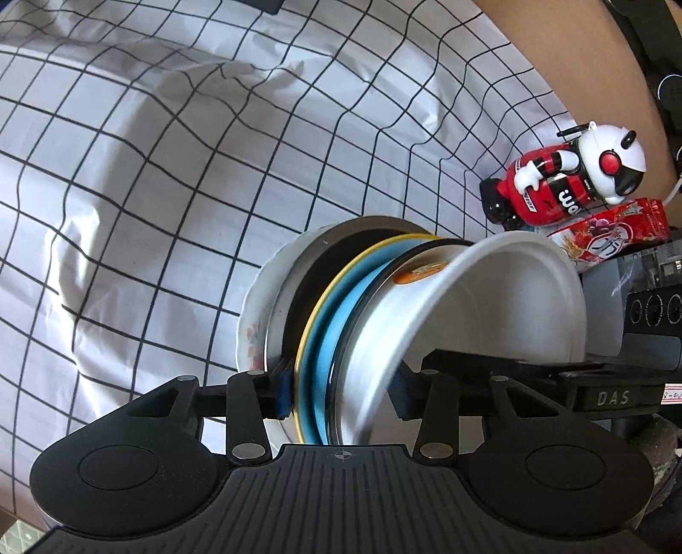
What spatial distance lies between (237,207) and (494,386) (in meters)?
0.218

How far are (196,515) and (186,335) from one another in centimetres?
17.7

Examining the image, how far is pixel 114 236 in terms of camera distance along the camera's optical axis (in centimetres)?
17.3

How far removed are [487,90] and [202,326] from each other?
0.417 metres

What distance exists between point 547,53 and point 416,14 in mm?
162

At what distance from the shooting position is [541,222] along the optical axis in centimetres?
35.8

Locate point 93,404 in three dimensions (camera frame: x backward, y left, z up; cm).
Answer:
(-15.5, 16.8, -8.3)

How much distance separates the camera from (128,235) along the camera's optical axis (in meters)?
0.181

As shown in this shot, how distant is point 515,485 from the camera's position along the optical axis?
4.5 cm

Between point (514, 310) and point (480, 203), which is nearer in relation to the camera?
point (514, 310)

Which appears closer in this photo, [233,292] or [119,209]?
[119,209]

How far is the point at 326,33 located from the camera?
0.254 m

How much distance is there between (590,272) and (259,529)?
26.21 inches

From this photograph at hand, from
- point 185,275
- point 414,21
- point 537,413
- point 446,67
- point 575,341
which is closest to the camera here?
point 537,413

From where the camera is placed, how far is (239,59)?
24.6cm

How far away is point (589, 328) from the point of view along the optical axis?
45.2 cm

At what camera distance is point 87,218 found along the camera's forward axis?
0.155 metres

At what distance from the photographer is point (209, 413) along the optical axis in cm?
8.7

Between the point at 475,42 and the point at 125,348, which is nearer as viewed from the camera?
the point at 125,348

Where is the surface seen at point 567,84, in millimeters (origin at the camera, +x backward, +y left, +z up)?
(-267, -286, 251)

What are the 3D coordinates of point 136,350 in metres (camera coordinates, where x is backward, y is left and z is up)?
(-0.174, 0.134, -0.044)

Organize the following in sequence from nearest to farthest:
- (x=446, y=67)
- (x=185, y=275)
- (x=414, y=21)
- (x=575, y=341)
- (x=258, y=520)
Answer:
(x=258, y=520) → (x=575, y=341) → (x=185, y=275) → (x=414, y=21) → (x=446, y=67)

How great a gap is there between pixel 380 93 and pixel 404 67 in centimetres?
4.2
